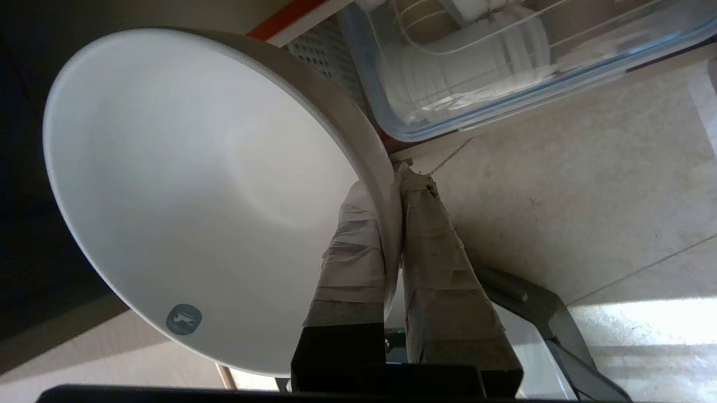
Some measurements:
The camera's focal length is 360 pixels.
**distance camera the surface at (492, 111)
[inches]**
Roughly 13.3 inches

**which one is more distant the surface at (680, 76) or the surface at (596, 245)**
The surface at (596, 245)

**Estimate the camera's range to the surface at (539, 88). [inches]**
Roughly 12.3 inches

